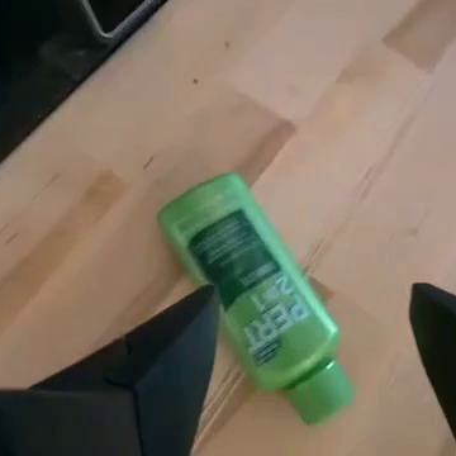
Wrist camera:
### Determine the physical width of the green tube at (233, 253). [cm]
My estimate is 3.4 centimetres.

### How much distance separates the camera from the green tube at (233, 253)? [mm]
Roughly 152 millimetres from the viewpoint.

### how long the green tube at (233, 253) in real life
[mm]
99 millimetres.

